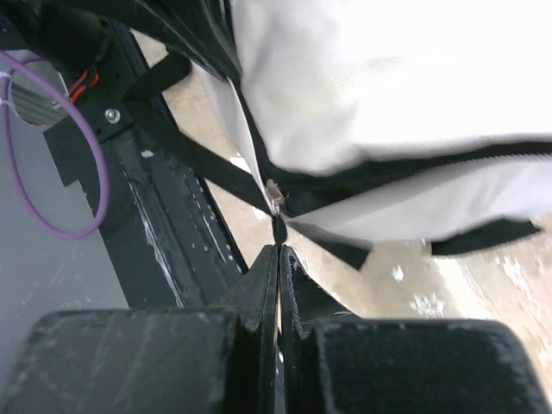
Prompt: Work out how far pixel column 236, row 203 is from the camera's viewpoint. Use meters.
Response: 0.299 meters

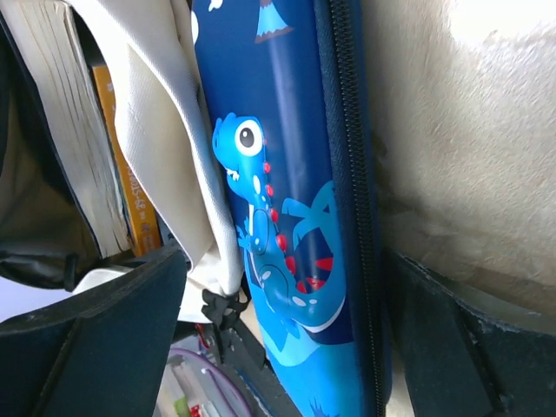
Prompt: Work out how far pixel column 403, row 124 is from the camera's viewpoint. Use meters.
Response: 0.122 meters

